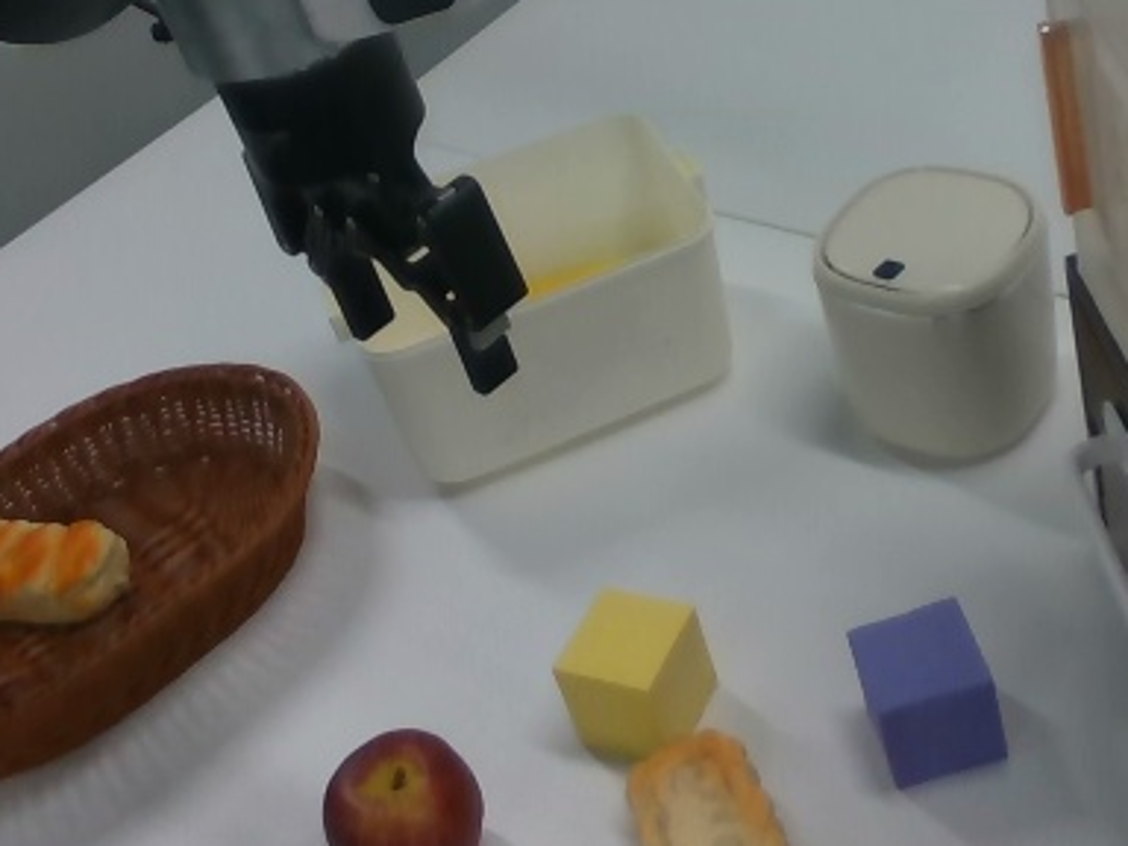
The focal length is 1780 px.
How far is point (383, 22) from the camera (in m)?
0.678
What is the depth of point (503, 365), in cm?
75.7
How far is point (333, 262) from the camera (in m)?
0.801
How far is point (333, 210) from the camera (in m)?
0.755
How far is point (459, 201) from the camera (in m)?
0.706
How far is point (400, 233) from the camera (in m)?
0.729
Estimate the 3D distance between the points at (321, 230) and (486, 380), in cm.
9.5
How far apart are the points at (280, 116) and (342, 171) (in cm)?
3.3
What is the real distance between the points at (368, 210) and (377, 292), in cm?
10.0
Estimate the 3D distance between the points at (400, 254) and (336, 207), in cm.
3.7
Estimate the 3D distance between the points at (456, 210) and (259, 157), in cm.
8.3
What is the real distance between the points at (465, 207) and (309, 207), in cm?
8.4
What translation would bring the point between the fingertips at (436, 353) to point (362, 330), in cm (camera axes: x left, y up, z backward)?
3.7, 0.9, -2.4
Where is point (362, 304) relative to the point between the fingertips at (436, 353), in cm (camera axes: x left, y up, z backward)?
3.7, 2.1, -2.1
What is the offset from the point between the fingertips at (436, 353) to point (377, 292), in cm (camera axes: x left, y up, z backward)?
3.1, 2.6, -2.5
